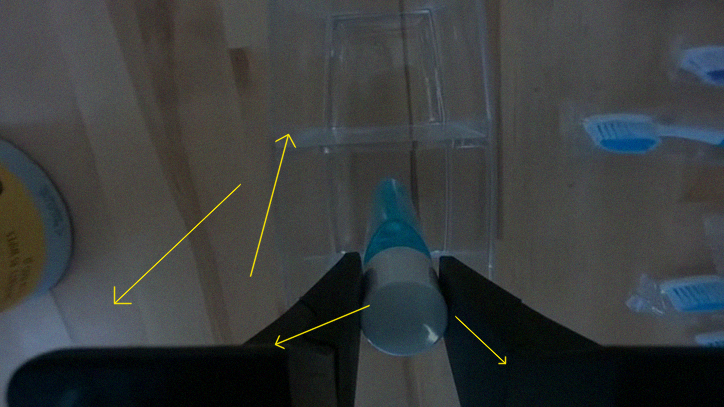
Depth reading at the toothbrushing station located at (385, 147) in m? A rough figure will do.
0.19 meters.

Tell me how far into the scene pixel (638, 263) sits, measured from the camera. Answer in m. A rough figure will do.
0.20 meters.

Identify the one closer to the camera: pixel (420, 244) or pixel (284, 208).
Pixel (420, 244).

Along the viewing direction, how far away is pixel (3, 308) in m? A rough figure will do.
0.17 meters.

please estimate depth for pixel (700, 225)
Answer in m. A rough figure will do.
0.19 meters.

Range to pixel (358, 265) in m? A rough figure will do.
0.10 meters.

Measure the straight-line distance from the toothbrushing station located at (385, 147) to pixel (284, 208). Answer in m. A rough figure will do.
0.07 meters.

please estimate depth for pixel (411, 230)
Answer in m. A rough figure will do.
0.12 meters.

